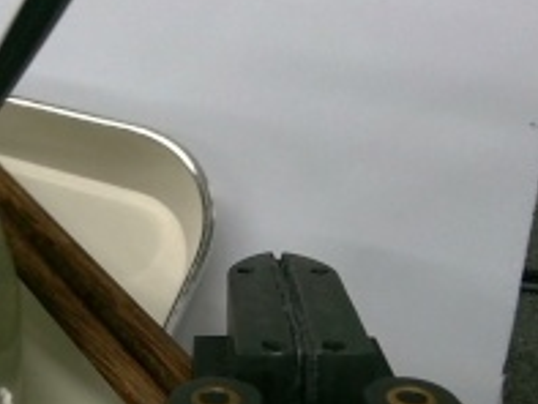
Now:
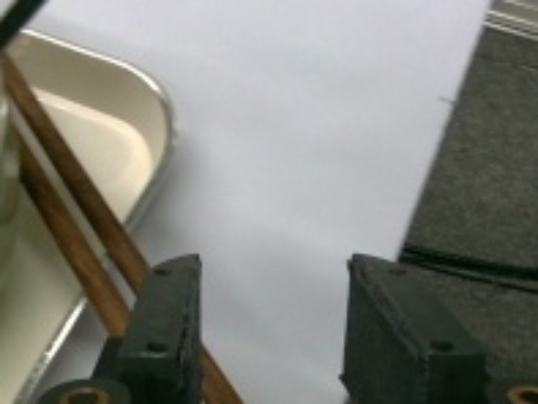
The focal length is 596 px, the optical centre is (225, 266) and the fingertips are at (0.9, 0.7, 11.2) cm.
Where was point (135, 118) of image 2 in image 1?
[159, 190]
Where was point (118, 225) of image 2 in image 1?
[156, 325]
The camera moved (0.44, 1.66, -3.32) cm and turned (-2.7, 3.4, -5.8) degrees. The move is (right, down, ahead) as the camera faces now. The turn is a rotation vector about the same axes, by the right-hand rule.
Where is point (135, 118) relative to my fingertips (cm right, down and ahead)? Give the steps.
In image 1: (159, 190)
Lens distortion: small
With the camera's turn undone = (159, 190) rotated by (2.7, -3.4, 5.8) degrees = (132, 152)
Disparity in y = 152 - 118 = 34 px
Pixels from centre = 152 - 266 = -114 px
Depth = (focal length * move down - pixels from centre * move ahead) / disparity = (596 * 1.66 - (-114) * (-3.32)) / 34 = (989.36 - 378.48) / 34 = 610.88 / 34 = 18.0 cm
Right of the camera = (x - centre x) * depth / focal length = (135 - 225) * 18.0 / 596 = -2.7 cm
Down from the camera = (y - centre y) * depth / focal length = (118 - 266) * 18.0 / 596 = -4.5 cm
From the fingertips = (right, down, depth) - fingertips = (-2.7, -4.5, 18.0) - (0.9, 0.7, 11.2) = (-3.6, -5.2, 6.8) cm
Between the fingers? no
